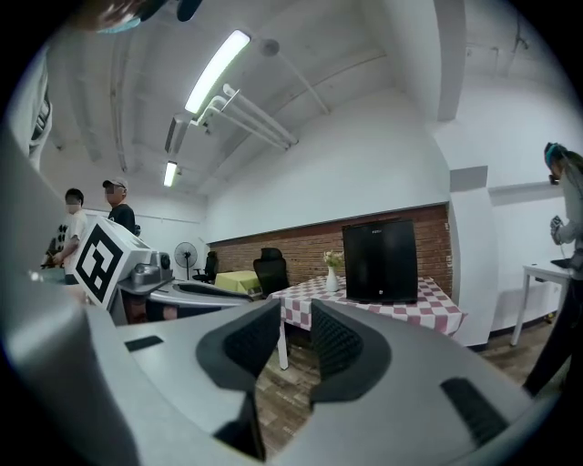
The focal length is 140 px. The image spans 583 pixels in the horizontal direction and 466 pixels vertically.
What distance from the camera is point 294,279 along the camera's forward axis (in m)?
2.026

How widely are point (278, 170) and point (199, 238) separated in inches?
132.17

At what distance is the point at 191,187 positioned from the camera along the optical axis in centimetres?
352.2

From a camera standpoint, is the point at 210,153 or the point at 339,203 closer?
the point at 339,203

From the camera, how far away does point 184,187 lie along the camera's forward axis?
345.0 centimetres

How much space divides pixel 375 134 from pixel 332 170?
70.8 cm

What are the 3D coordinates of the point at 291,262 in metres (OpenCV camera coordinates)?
(-0.042, 0.459, 2.080)

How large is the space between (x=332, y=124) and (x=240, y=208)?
235.5cm

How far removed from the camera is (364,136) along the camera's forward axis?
1387 mm

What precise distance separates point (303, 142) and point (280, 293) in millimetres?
2150

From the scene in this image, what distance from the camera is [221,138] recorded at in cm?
208.0

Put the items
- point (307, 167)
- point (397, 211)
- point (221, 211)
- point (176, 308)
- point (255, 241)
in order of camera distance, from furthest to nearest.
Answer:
point (221, 211)
point (255, 241)
point (307, 167)
point (397, 211)
point (176, 308)

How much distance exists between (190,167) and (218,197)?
114.2 centimetres

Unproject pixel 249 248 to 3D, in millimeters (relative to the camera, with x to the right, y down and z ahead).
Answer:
(-954, 320, 2785)

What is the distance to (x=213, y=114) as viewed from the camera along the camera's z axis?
61.50 inches

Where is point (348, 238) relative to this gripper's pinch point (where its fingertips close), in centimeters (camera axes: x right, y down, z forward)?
(34.1, -1.5, 71.6)

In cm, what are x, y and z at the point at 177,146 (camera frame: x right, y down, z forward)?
(-236.2, -172.8, 198.6)

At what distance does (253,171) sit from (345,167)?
1.929 metres

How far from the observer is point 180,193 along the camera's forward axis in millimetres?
3730

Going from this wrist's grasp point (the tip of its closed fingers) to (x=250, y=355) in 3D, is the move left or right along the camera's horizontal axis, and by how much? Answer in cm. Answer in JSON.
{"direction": "left", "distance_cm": 2.0}

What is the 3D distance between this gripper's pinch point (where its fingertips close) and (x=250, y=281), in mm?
1774

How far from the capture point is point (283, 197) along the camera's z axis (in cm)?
213.5

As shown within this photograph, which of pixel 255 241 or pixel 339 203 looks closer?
pixel 339 203

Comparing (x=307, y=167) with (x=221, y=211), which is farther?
(x=221, y=211)

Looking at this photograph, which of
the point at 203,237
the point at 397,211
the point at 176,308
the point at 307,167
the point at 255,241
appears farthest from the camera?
the point at 203,237

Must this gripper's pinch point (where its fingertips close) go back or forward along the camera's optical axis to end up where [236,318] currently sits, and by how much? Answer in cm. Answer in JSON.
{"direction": "back", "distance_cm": 4.2}

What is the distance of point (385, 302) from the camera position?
0.679 metres
